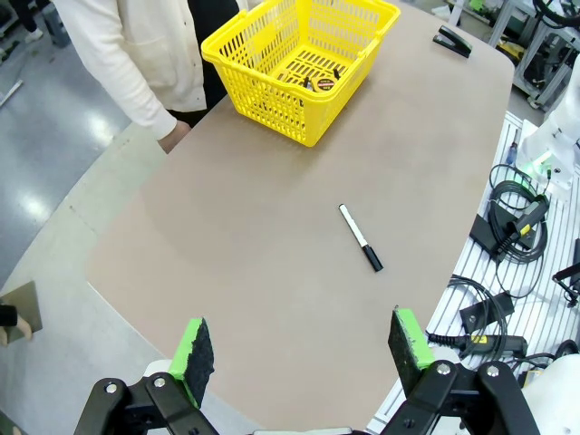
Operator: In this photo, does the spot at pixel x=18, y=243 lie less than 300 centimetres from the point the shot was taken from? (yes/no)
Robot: Yes
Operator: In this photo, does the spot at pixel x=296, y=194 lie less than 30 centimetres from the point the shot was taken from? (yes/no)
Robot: No
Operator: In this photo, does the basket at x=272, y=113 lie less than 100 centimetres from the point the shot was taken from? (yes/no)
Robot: Yes
